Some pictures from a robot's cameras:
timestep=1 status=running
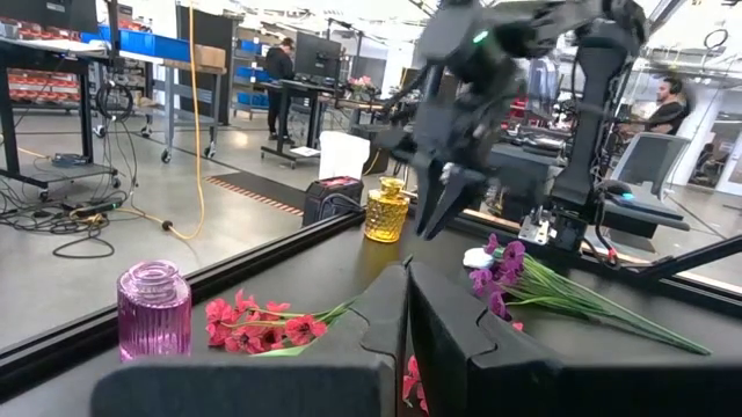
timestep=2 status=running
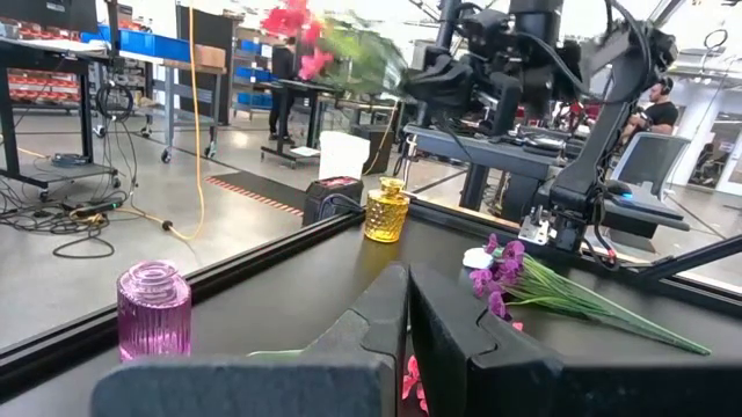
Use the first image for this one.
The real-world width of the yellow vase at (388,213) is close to 7cm.
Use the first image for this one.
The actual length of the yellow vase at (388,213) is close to 11cm.
